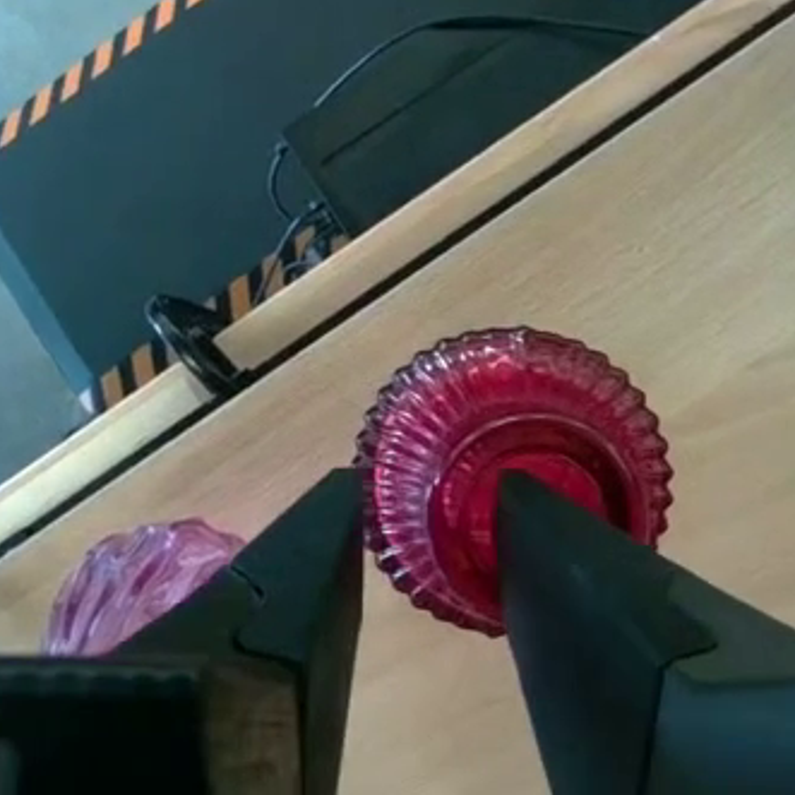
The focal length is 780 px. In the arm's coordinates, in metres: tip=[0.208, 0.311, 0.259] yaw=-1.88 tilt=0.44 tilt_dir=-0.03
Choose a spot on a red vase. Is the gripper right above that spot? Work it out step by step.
Red vase: pixel (455, 426)
Spot straight below the gripper: (439, 505)
Offset right in the image ~ 0.002 m
Offset up in the image ~ 0.011 m
Image right, in the arm's axes = (cos(yaw), sin(yaw)) = (cos(-1.88), sin(-1.88)) = (-0.304, -0.953)
Image up, in the arm's axes = (-sin(yaw), cos(yaw)) = (0.953, -0.304)
Move = offset right * image right + offset up * image up = 0.002 * (-0.304, -0.953) + 0.011 * (0.953, -0.304) = (0.010, -0.005) m
Target = tip + move = (0.208, 0.311) + (0.010, -0.005) = (0.218, 0.306) m
Length of the move = sqrt(0.010**2 + (-0.005)**2) = 0.011 m
Lined up (within 0.02 m)? 0.011 < 0.02, so yes
